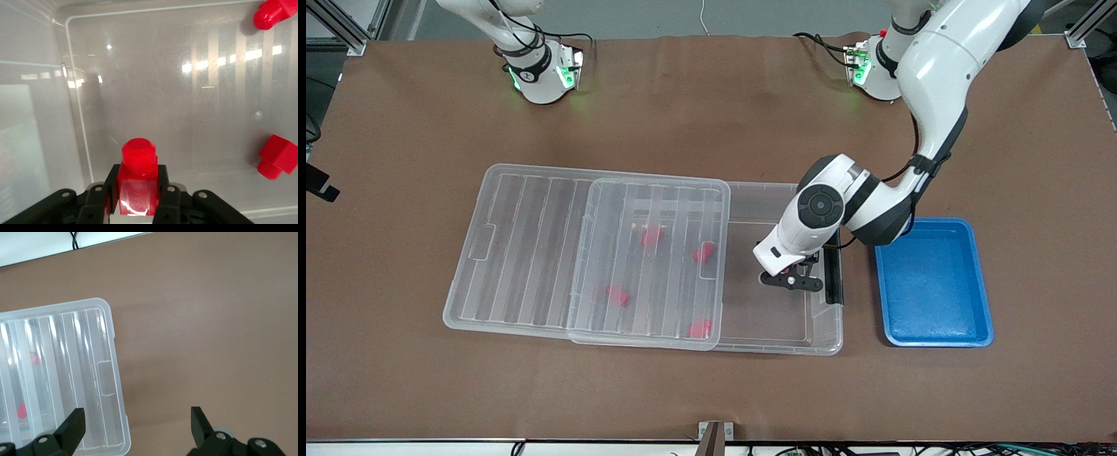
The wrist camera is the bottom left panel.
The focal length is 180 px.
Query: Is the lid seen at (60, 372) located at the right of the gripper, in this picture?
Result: No.
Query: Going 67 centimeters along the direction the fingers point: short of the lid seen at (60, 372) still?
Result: No.
